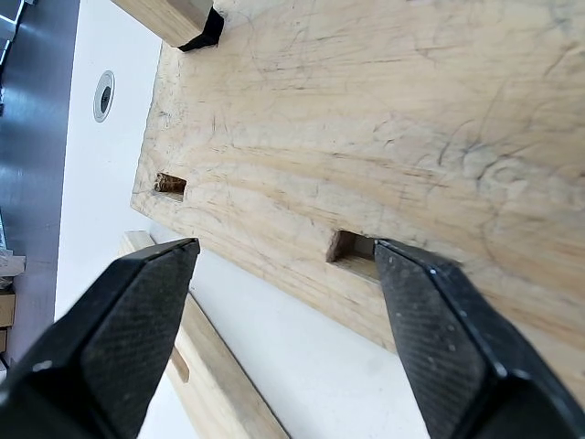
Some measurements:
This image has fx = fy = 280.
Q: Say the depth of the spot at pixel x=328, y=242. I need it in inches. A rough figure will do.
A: about 4 inches
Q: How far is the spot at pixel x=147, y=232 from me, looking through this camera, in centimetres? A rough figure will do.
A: about 21 centimetres
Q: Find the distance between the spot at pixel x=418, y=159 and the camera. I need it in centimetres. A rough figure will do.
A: about 9 centimetres
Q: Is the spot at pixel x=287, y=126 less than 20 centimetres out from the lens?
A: yes
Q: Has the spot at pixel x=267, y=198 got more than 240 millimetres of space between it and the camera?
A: no
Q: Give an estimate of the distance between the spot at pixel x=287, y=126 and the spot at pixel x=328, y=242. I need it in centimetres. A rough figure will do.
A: about 5 centimetres
